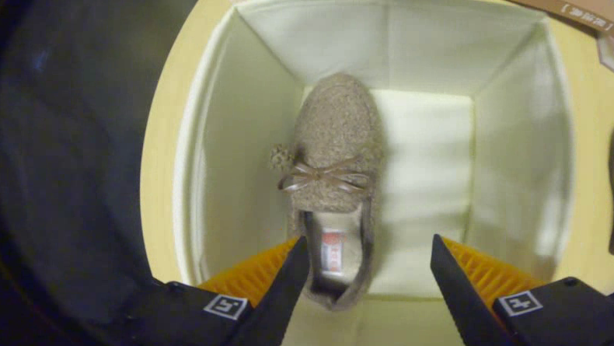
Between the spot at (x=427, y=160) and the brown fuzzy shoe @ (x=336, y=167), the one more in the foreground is the brown fuzzy shoe @ (x=336, y=167).
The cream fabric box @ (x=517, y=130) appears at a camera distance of 13 centimeters.
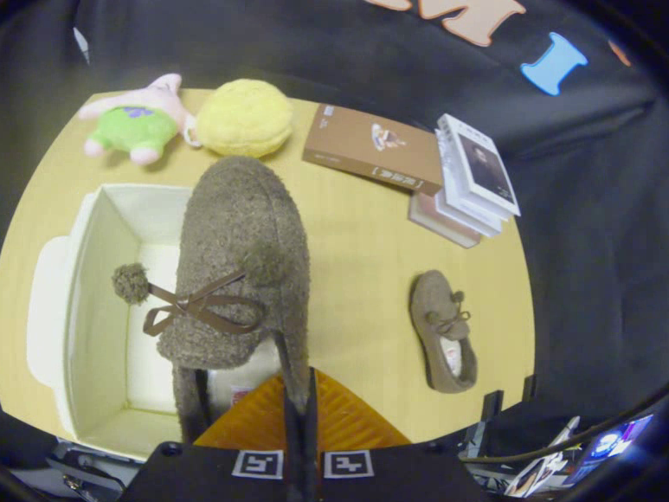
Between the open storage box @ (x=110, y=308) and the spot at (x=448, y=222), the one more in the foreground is the open storage box @ (x=110, y=308).
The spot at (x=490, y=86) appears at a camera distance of 59 centimeters.
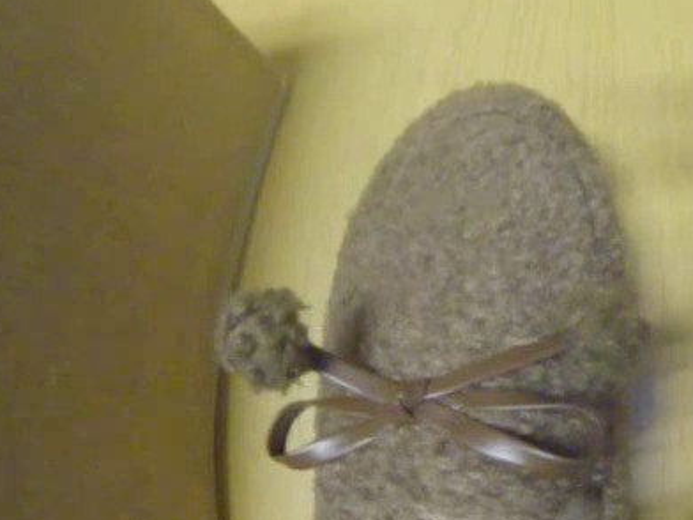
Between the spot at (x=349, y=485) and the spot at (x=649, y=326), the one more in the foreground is the spot at (x=349, y=485).
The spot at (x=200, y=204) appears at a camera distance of 22 centimeters.
